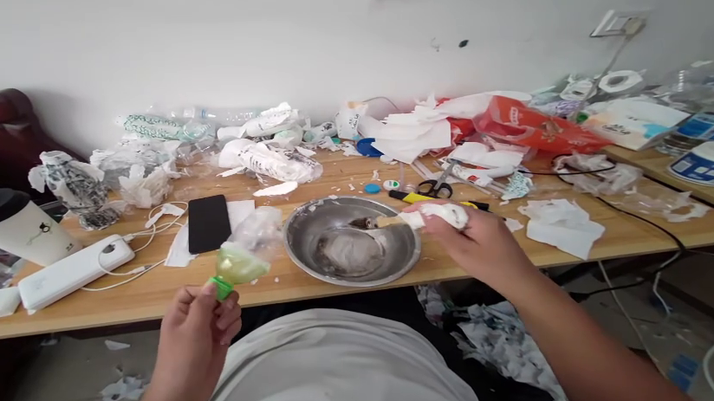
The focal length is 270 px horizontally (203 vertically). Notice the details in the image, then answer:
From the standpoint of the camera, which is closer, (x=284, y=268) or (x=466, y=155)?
(x=284, y=268)

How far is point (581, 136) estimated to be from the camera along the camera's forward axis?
2.315ft

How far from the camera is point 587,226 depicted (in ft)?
1.890

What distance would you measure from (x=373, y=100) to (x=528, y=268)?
63.1 centimetres

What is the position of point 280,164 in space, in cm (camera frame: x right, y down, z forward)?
(-11.9, -7.2, 41.1)

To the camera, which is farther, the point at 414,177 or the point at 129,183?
the point at 414,177

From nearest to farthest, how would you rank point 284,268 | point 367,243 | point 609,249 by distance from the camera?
point 284,268
point 367,243
point 609,249

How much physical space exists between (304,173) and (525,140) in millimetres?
462

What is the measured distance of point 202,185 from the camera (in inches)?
22.36

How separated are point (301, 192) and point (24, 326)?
497 millimetres

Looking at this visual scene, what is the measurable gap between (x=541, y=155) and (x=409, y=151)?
0.960 ft

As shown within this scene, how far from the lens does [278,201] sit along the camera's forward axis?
1.791ft

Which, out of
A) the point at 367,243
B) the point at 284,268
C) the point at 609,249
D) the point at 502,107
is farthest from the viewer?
the point at 502,107

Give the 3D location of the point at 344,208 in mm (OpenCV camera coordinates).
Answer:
(-25, 18, 497)

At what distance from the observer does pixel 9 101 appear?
393mm

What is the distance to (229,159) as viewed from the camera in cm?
48.5

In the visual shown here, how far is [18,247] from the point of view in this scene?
0.313 metres

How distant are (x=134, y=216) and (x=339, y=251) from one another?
423 mm

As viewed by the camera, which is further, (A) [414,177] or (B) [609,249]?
(A) [414,177]

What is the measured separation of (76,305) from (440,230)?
1.684 ft

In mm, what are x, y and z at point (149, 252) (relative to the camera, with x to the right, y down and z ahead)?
(-352, 122, 419)

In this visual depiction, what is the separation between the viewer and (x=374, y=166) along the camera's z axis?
0.661 metres

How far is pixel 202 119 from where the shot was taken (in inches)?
23.49
